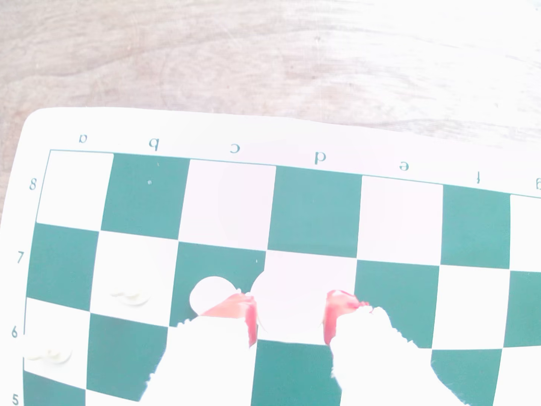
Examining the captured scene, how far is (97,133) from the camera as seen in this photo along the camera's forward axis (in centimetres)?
20.5

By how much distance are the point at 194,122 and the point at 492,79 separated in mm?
153

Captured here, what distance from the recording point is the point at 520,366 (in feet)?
0.578

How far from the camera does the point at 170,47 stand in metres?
0.216

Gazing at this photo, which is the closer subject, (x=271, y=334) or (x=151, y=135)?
(x=271, y=334)

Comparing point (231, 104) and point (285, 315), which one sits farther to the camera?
point (231, 104)

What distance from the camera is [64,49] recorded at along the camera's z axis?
0.717ft

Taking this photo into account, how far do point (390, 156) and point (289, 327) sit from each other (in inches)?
3.38

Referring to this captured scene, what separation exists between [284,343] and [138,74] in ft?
0.468

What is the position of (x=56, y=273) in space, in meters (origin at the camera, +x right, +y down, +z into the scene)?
(-0.098, 0.032, 0.190)

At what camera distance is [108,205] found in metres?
0.197

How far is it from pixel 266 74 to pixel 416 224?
0.318 feet

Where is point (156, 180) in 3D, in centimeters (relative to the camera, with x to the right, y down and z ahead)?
(-5.0, -1.0, 19.9)

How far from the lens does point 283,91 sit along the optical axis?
0.208 meters

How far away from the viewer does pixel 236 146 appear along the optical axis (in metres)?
0.202

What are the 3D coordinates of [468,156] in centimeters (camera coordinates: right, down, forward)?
(9.2, -2.2, 19.9)

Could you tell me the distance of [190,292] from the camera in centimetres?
18.7

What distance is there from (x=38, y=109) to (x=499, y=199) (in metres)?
0.235

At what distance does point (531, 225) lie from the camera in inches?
7.53
